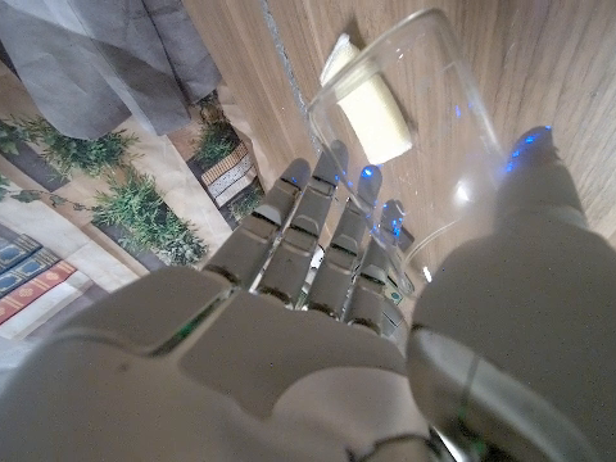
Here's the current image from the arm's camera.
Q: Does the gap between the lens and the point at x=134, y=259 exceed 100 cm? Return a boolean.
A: false
